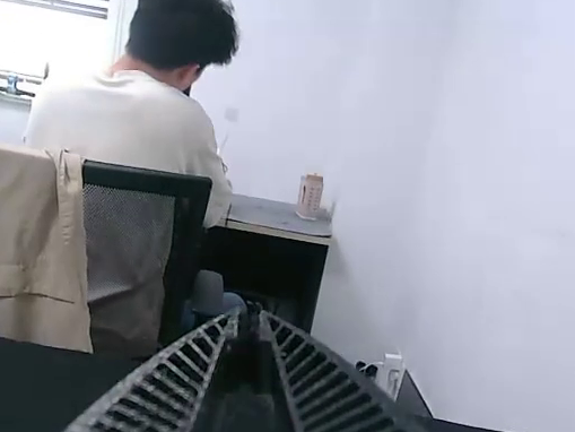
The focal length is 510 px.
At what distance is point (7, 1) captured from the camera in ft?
6.72

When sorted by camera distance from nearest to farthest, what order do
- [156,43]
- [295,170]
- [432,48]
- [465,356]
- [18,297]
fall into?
[18,297], [156,43], [465,356], [432,48], [295,170]

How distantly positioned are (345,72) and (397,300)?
830 mm

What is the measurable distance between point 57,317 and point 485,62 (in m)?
1.12

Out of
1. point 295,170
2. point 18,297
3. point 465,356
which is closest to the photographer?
point 18,297

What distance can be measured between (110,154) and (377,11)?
119.9 cm

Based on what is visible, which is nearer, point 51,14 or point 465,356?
point 465,356

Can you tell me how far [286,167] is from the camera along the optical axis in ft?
6.35

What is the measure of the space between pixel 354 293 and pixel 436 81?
755mm

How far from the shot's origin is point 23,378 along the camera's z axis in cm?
55.8

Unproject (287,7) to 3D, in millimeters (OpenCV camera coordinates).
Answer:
(0, -735, 1838)

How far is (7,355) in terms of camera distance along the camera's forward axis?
59.9 centimetres

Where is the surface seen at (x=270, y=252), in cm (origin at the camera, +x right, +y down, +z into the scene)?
(-6.1, 13.1, 182.3)

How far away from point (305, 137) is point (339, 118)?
14.1 centimetres

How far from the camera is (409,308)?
4.905 feet

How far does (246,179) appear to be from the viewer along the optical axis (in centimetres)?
196.3

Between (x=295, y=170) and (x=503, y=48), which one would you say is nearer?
(x=503, y=48)

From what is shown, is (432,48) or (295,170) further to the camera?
(295,170)

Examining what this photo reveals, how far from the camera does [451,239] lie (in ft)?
4.28

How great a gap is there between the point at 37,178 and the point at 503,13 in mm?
1089

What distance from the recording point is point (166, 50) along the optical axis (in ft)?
3.15

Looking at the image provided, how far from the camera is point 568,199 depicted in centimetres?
90.1

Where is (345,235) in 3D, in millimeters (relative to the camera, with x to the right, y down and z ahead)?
(208, 72, 1855)
